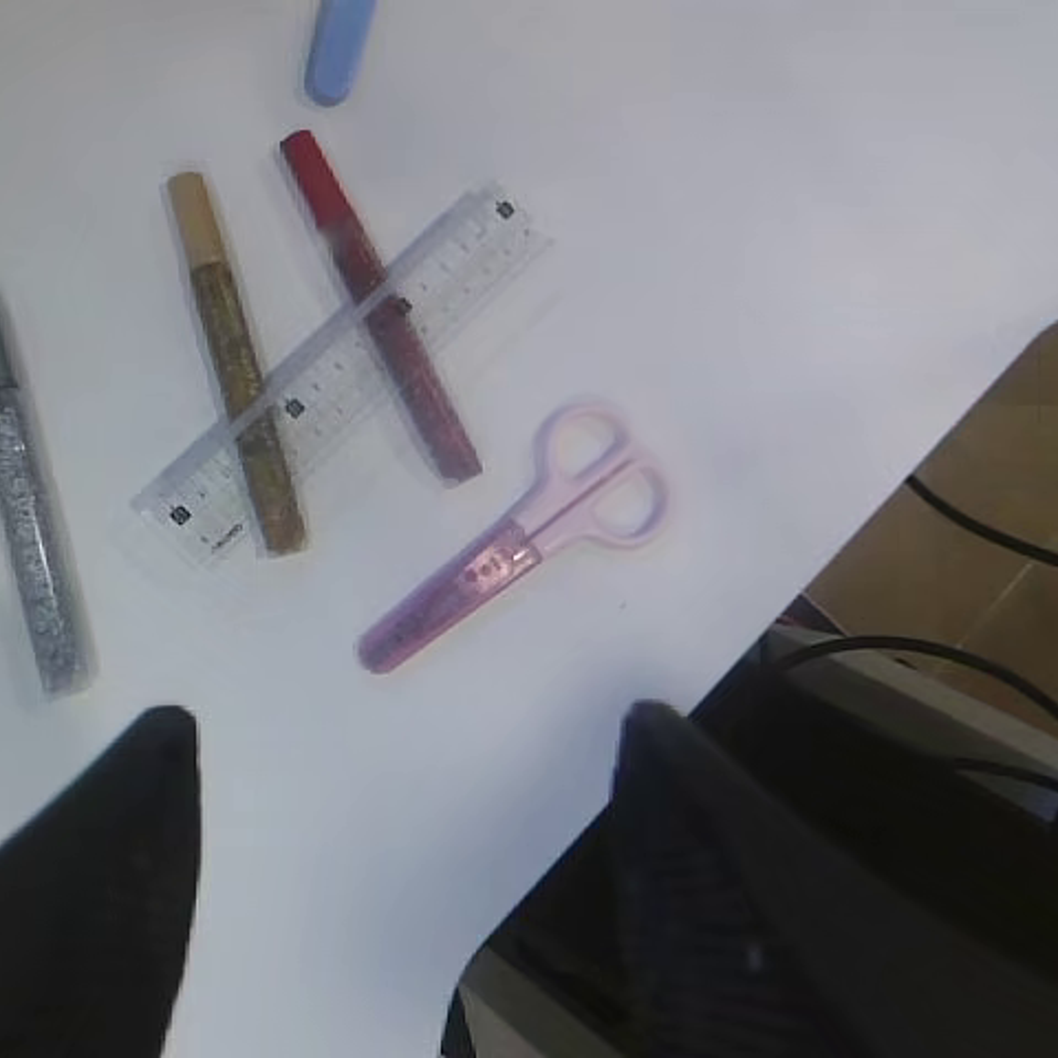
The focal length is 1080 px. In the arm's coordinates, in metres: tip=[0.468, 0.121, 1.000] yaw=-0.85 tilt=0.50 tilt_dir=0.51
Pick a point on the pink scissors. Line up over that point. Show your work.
Pink scissors: pixel (556, 516)
Spot straight below the gripper: (316, 674)
Gap right in the picture ~ 0.080 m
Gap up in the picture ~ 0.053 m
Picture right, in the arm's axes = (cos(yaw), sin(yaw)) = (cos(-0.85), sin(-0.85)) = (0.660, -0.751)
Picture up, in the arm's axes = (-sin(yaw), cos(yaw)) = (0.751, 0.660)
Move = gap right * picture right + gap up * picture up = 0.080 * (0.660, -0.751) + 0.053 * (0.751, 0.660) = (0.093, -0.025) m
Target = tip + move = (0.468, 0.121) + (0.093, -0.025) = (0.561, 0.096) m
Distance to move = sqrt(0.093**2 + (-0.025)**2) = 0.096 m
Lined up before the move (within 0.02 m)? 0.096 >= 0.02, so no
